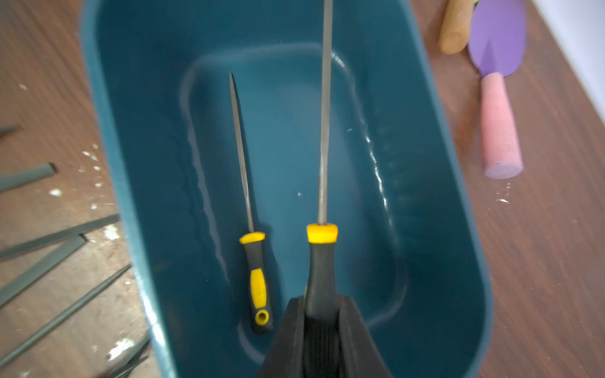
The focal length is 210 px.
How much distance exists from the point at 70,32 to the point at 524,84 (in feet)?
1.463

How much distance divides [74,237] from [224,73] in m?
0.140

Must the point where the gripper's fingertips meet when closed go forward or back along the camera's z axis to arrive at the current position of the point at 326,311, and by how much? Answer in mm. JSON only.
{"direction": "back", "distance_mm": 19}

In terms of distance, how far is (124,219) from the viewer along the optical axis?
8.2cm

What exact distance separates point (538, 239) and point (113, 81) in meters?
0.381

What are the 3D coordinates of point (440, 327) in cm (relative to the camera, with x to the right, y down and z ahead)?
(8.6, 8.4, 13.8)

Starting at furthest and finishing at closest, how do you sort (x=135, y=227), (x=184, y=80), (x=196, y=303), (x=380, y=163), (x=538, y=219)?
1. (x=538, y=219)
2. (x=380, y=163)
3. (x=184, y=80)
4. (x=196, y=303)
5. (x=135, y=227)

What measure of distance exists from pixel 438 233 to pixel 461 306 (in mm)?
43

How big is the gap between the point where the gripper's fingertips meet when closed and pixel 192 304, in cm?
6.7

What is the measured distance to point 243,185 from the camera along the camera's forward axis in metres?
0.157

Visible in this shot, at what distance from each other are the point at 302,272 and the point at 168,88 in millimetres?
146

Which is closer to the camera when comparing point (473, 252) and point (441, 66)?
point (473, 252)

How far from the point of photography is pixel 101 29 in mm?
86

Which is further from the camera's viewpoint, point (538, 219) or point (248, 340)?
point (538, 219)

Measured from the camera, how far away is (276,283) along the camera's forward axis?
0.513ft

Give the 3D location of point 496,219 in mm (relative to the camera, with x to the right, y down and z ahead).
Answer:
(199, 30, 224)

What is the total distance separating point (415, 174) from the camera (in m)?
0.148

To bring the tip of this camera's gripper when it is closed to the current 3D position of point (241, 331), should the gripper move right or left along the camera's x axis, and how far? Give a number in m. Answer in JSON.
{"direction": "left", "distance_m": 0.050}

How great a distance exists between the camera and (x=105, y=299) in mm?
133

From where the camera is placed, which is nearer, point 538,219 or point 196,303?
point 196,303

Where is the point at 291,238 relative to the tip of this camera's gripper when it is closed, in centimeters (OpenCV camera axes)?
(-1.7, -1.6, 6.9)

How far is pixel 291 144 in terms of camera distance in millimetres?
173

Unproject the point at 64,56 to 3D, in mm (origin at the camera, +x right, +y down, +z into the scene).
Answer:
(-165, -84, 144)

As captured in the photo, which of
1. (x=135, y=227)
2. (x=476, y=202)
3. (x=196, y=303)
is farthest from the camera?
(x=476, y=202)

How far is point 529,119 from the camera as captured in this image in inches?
10.08

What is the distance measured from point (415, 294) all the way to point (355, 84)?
0.537ft

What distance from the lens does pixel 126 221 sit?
0.269 ft
